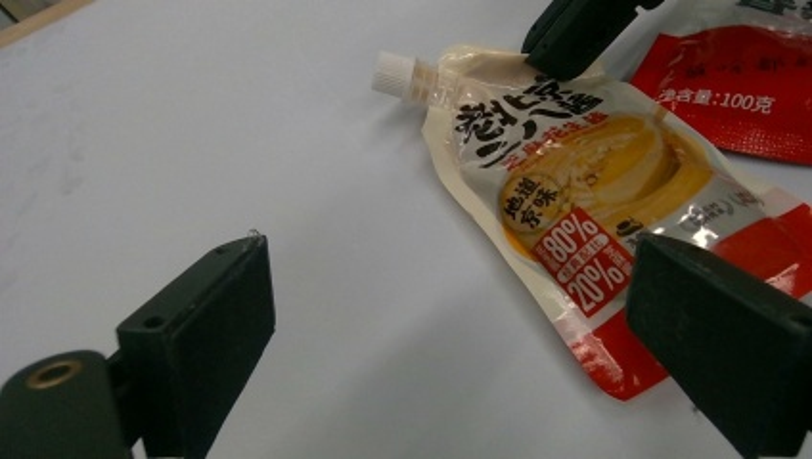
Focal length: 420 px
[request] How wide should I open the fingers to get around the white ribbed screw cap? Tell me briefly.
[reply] 0.016 m
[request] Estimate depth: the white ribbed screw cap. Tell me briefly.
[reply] 0.192 m from the camera.
